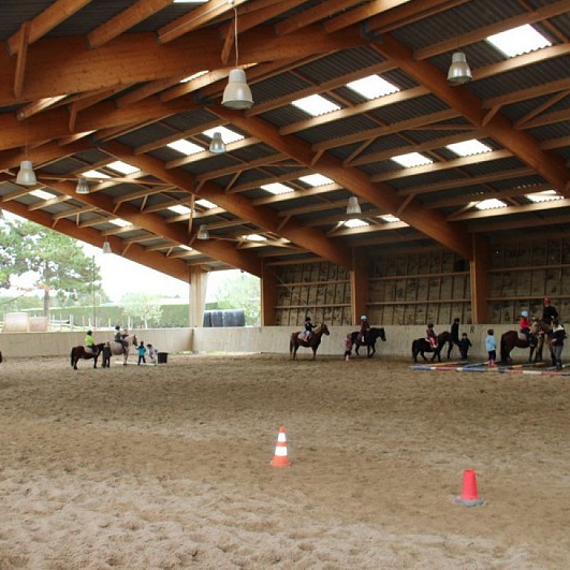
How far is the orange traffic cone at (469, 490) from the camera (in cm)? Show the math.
Endpoints: (464, 470), (473, 506)
Actual span ≈ 29.9 cm
Apparent span = √((473 - 464)² + (506 - 470)²) = 37 px
Focal length ≈ 700 px
Depth = focal length × actual span / apparent span = 700 × 29.9 / 37 = 565.7 cm
